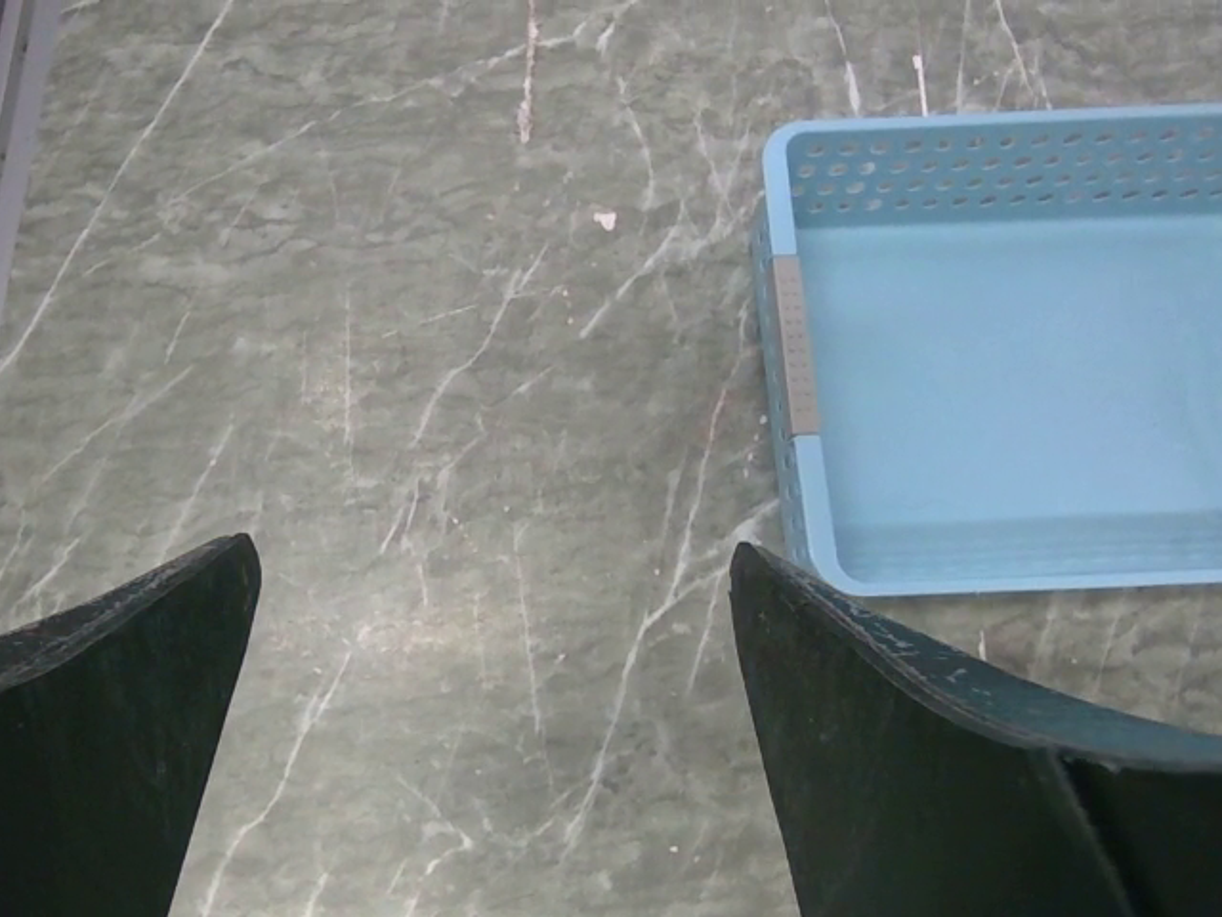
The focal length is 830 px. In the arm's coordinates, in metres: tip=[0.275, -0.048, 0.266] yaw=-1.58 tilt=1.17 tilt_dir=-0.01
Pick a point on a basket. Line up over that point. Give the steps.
Basket: at (1047, 276)
Spot straight below the gripper: (503, 649)
Gap right in the image ≈ 0.284 m
Gap up in the image ≈ 0.195 m
Image right, in the arm's axes = (cos(yaw), sin(yaw)) = (cos(-1.58), sin(-1.58)) = (-0.009, -1.000)
Image up, in the arm's axes = (-sin(yaw), cos(yaw)) = (1.000, -0.009)
Move = gap right · image right + gap up · image up = 0.284 · (-0.009, -1.000) + 0.195 · (1.000, -0.009) = (0.192, -0.286) m
New position = tip + move = (0.275, -0.048) + (0.192, -0.286) = (0.467, -0.334) m
Length of the move = √(0.192² + (-0.286)²) = 0.344 m
Lined up to begin with (within 0.02 m)? 0.344 ≥ 0.02, so no
